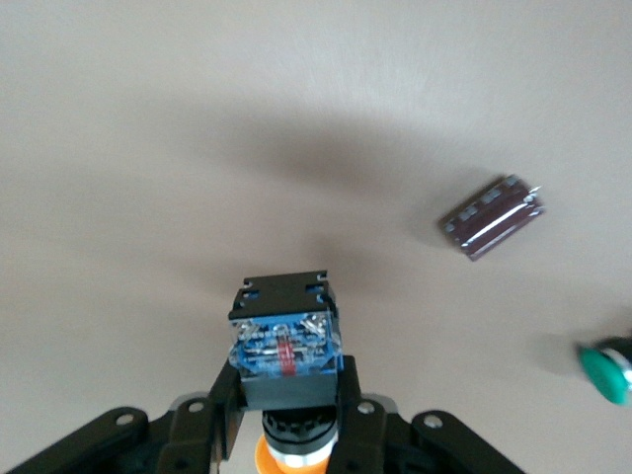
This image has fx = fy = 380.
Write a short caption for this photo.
A black gripper reaches over a pale surface scattered with a few electrical components.
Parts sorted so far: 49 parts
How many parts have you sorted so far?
I have sorted 49 parts so far.
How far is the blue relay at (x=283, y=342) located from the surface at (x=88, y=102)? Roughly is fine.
22 cm.
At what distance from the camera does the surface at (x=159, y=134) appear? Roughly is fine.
25 cm.
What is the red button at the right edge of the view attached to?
The button at the right edge is green, not red, and it's attached to a dark body with a silvery collar.
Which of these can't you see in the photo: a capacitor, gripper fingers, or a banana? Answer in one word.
Banana
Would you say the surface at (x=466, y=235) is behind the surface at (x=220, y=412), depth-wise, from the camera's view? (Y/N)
Y.
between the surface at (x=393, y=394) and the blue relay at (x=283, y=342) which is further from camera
The surface at (x=393, y=394).
